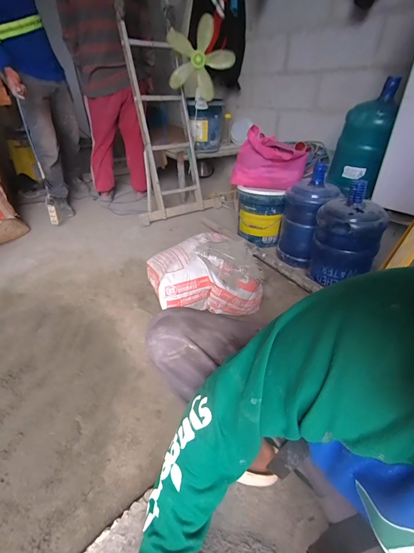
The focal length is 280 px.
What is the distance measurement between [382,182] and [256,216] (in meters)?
0.562

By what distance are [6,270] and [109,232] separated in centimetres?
57.0

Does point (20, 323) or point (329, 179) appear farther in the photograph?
point (329, 179)

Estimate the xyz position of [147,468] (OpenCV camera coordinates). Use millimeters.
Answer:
(-146, 469, 684)

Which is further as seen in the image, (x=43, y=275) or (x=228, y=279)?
(x=43, y=275)

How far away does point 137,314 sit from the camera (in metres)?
1.104

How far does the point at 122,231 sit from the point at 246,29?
5.140ft

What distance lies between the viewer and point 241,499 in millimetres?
608

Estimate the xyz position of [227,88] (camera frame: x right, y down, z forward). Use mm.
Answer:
(150, -1373, 2038)

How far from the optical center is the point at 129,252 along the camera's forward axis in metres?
1.557

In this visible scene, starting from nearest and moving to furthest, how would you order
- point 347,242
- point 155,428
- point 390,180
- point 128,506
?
point 128,506, point 155,428, point 347,242, point 390,180

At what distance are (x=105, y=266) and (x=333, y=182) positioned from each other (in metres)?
1.183

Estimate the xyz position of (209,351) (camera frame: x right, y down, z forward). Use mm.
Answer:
(5, 118, 437)

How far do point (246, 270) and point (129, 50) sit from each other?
144.6cm

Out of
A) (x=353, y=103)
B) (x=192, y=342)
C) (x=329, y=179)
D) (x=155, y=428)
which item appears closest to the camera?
(x=192, y=342)

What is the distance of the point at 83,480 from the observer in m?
0.664

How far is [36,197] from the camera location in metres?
2.297

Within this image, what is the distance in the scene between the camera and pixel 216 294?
102.7 cm

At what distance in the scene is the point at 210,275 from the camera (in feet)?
3.415

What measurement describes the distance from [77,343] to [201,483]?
79.8 centimetres

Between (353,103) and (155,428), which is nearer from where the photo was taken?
(155,428)

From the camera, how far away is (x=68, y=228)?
5.909 feet

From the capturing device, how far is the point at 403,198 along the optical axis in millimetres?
1220
